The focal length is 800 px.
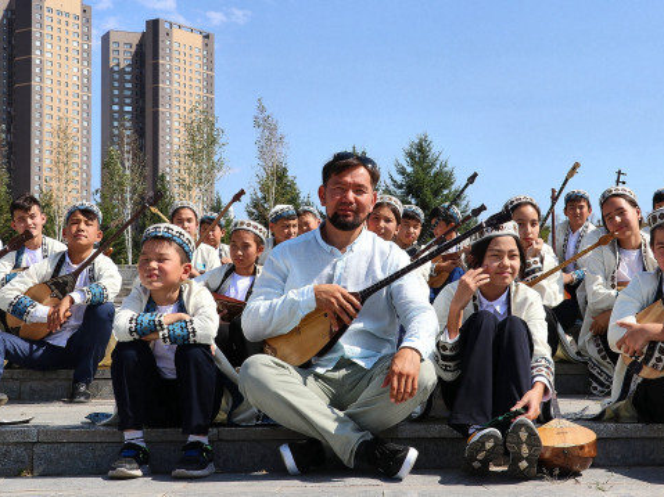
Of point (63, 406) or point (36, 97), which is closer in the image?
point (63, 406)

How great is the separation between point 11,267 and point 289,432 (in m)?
3.66

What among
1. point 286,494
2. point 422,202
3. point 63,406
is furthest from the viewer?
point 422,202

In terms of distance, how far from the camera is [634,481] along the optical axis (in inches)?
135

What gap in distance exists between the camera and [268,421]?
4070mm

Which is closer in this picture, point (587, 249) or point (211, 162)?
point (587, 249)

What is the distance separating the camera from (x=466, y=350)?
146 inches

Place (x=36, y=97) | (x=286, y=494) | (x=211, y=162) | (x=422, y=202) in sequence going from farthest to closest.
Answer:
(x=36, y=97) > (x=211, y=162) > (x=422, y=202) > (x=286, y=494)

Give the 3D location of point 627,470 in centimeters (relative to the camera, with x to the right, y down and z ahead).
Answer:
(139, 104, 370)

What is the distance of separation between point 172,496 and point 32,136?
62.1m

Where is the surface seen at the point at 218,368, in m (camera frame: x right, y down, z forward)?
(-0.57, 0.60, 4.02)

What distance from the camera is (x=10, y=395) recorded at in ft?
19.2

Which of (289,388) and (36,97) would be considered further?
(36,97)

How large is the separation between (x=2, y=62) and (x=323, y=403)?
6742cm

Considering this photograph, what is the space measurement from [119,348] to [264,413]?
2.50 feet

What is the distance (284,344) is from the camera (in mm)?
3793

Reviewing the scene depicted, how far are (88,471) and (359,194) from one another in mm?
1878

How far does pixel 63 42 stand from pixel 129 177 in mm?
29848

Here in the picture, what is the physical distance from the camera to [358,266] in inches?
153

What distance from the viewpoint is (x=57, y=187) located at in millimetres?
42185

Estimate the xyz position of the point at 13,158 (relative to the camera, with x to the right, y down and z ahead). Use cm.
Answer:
(-2431, -688, 6197)

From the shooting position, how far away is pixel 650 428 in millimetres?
3812

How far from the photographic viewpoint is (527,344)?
3727 mm
